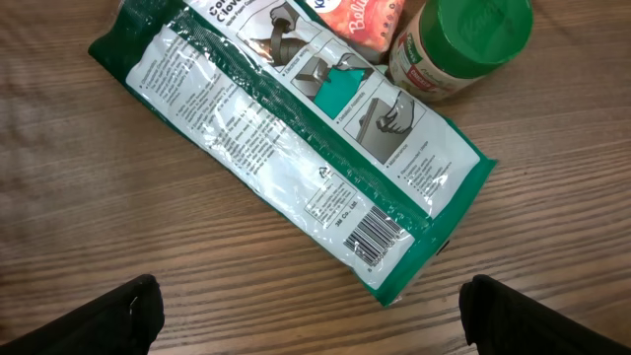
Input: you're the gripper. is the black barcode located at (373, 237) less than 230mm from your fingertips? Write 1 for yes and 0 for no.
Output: 1
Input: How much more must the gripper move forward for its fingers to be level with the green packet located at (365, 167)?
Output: Roughly 134mm ahead of the tips.
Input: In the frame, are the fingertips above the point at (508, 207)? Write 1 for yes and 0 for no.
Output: 0.
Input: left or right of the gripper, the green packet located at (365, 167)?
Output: From what I can see, right.
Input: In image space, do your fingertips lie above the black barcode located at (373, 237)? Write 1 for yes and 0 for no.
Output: 0.
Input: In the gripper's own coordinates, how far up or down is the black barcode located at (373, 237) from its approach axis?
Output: The gripper should go 68mm down.
